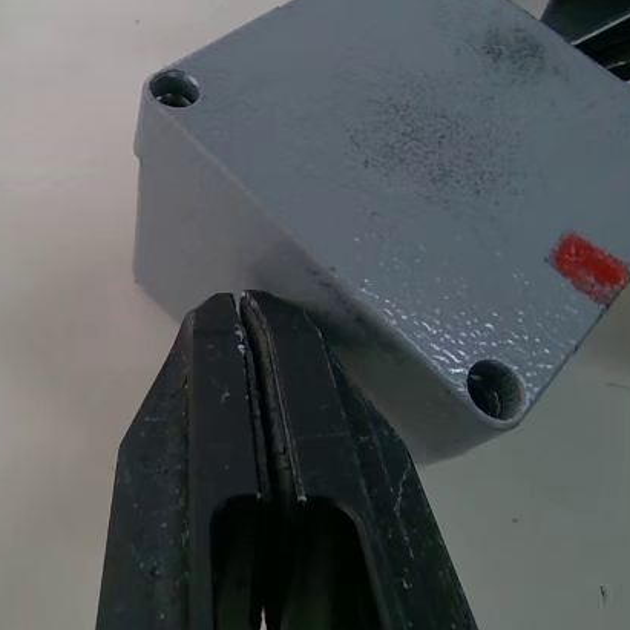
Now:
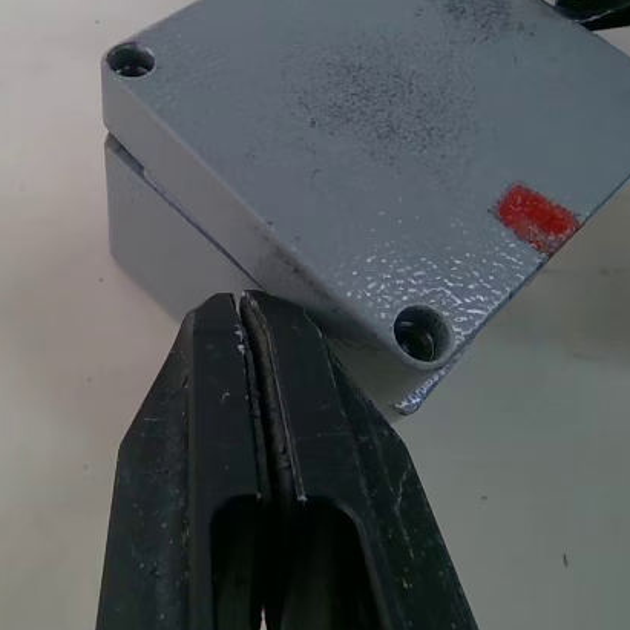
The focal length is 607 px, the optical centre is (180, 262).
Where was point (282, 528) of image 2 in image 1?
on the gripper
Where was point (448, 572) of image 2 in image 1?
on the gripper
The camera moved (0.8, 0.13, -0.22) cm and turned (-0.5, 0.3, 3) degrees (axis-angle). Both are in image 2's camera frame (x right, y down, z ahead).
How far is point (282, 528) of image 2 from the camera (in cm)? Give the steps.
Match in image 1: it moves with the camera, so can't triangulate
Estimated depth: about 5.8 cm
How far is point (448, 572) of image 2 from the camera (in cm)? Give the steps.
Match in image 1: it moves with the camera, so can't triangulate
Estimated depth: about 5.4 cm
